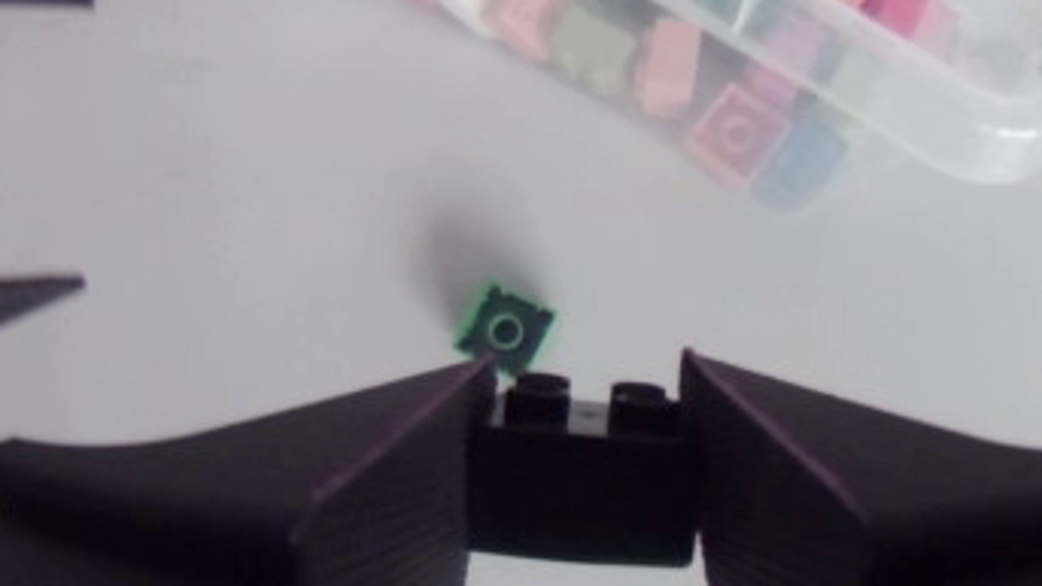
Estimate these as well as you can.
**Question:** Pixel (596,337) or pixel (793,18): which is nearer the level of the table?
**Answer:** pixel (596,337)

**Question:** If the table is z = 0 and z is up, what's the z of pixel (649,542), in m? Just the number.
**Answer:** 0.179

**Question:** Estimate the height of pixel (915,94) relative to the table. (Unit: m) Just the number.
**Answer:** 0.174

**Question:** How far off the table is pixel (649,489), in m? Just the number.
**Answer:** 0.182

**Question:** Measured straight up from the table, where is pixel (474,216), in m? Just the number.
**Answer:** 0.000

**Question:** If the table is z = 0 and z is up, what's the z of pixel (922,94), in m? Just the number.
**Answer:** 0.175

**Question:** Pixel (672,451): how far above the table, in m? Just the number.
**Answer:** 0.183

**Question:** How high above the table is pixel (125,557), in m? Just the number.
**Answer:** 0.241

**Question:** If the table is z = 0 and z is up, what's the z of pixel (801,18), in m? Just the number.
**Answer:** 0.175

